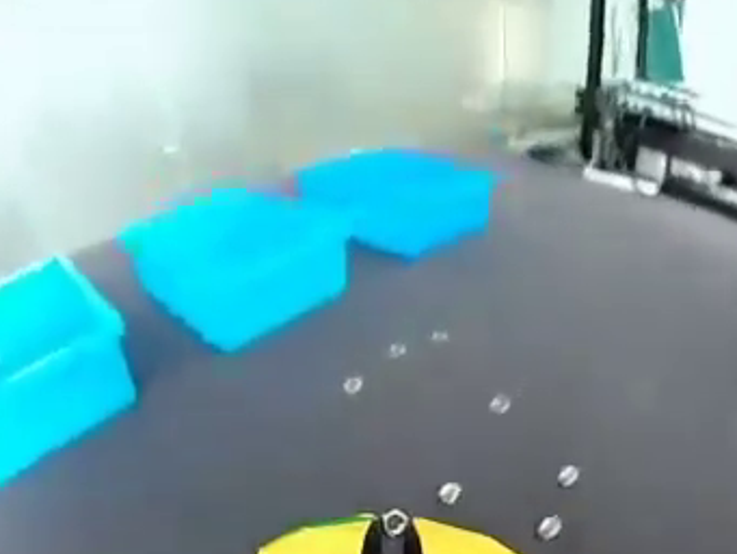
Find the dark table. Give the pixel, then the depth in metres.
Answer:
[645, 345], 0.263 metres

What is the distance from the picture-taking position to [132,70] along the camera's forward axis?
45.5cm

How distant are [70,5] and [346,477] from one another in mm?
547

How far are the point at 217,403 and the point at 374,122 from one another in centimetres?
62.7

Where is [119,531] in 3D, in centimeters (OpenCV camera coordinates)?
(-11.5, 10.9, 16.1)

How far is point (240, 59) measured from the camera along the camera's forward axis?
0.551 m

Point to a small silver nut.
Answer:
(392, 522)

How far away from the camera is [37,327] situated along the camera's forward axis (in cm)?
29.9

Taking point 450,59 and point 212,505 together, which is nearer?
point 212,505

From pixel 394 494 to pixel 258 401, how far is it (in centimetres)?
9.4

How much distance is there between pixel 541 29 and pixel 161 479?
4.147ft

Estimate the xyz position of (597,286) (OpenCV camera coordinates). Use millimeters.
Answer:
(182, 4, 335)

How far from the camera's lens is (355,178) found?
50.3 cm

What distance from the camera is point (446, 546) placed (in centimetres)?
8.6

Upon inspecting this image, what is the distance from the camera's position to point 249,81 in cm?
57.3

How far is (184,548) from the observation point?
0.156 m

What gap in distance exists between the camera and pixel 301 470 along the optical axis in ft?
0.637

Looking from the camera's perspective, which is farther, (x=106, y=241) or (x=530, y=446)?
(x=106, y=241)

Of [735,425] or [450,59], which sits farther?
[450,59]
